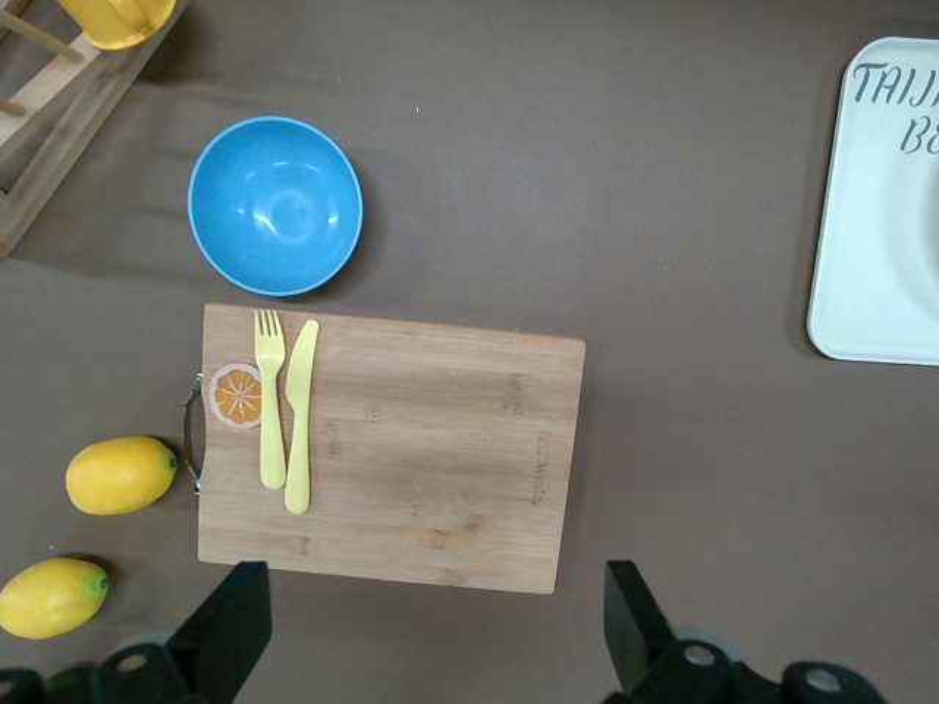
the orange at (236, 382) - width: 4.5 cm.
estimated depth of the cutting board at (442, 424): 49.7 cm.
